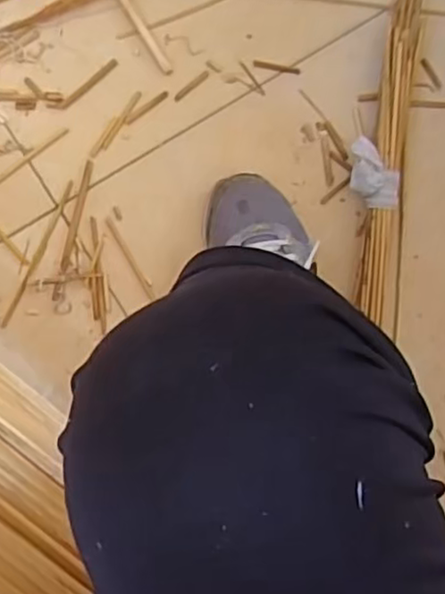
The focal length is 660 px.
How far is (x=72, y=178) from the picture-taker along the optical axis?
24.80 inches

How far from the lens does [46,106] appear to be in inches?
24.67

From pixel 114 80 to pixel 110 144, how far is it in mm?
59

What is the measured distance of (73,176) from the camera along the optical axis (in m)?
0.630

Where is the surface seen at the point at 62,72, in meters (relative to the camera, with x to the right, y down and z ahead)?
(-0.147, -0.208, 0.626)

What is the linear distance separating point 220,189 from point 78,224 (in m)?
0.139

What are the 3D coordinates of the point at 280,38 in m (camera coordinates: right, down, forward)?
(0.055, -0.244, 0.637)

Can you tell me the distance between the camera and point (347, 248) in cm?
64.7

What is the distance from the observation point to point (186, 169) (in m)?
0.636

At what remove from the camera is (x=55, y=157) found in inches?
24.72

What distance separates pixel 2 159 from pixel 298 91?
28.6cm

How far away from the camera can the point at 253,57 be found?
25.06 inches

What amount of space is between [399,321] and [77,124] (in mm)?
364

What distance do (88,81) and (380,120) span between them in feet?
0.901

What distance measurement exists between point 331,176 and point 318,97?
0.250 ft

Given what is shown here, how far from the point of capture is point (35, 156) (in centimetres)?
62.6

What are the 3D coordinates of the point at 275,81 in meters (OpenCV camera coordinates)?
(0.051, -0.205, 0.641)

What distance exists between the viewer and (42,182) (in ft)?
2.057
